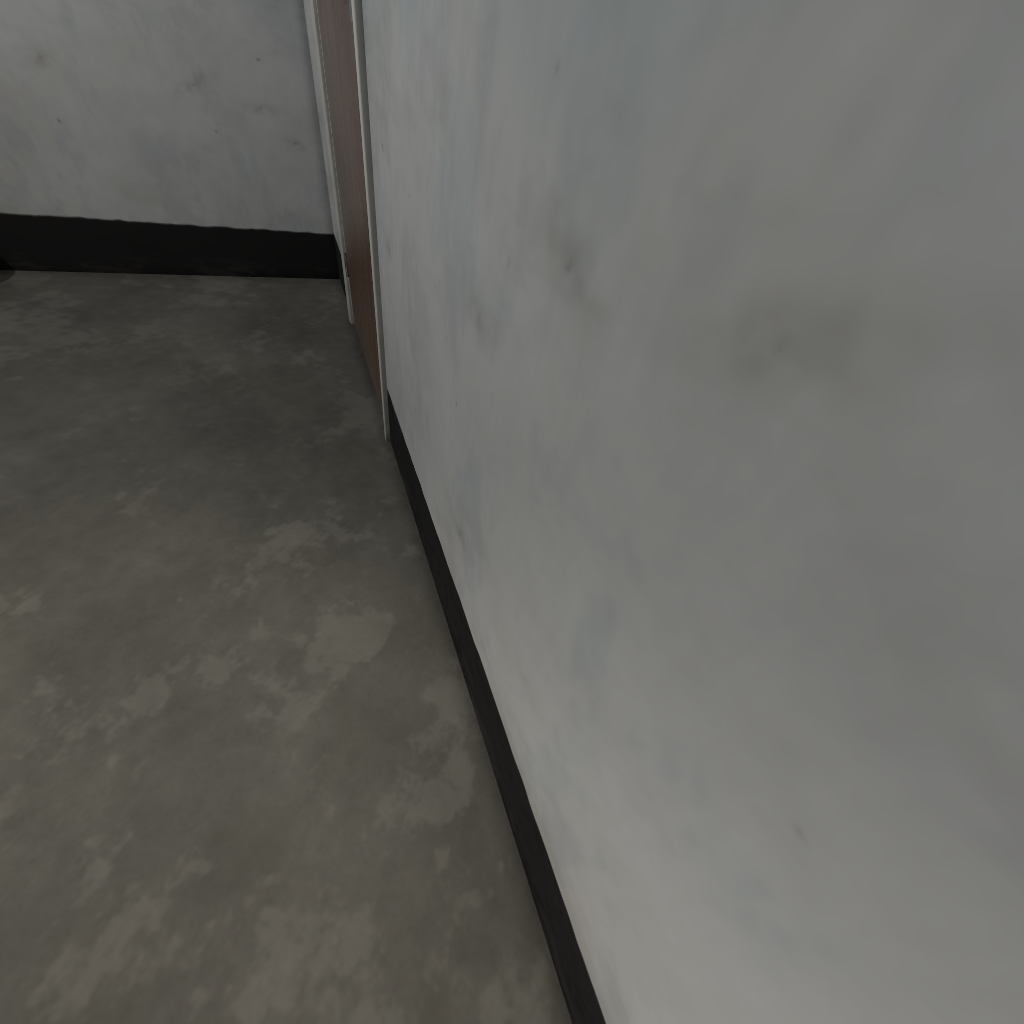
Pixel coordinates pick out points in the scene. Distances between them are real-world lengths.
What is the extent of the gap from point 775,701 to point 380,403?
151.4cm

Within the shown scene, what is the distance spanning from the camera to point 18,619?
85.9 cm

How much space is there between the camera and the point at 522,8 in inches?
11.42

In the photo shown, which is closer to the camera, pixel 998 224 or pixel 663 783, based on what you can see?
pixel 998 224

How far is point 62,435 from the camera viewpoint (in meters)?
1.20

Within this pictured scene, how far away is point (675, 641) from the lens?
0.26 m

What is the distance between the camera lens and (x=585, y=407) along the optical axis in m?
0.30

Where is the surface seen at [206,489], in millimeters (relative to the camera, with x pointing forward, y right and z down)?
(1153, -852, -63)

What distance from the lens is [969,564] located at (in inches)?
5.05

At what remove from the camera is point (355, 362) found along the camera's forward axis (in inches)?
66.63

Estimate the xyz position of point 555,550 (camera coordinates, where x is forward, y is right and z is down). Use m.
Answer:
(0.392, 0.041, 0.037)

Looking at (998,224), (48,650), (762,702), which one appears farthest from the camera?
(48,650)

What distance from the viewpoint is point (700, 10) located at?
17.5 centimetres

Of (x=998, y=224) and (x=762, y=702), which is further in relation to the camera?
(x=762, y=702)

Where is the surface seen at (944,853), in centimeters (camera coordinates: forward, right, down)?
(14.8, 15.4, 12.2)

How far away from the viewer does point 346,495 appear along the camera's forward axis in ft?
4.01

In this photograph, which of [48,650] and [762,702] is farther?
[48,650]

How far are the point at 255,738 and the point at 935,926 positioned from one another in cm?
95.0

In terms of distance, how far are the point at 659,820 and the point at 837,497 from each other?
282mm

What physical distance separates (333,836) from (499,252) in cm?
92.0

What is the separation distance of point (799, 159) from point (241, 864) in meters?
1.03

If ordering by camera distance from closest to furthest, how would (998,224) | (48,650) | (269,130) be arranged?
(998,224) < (48,650) < (269,130)

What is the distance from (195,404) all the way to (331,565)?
82.7 centimetres
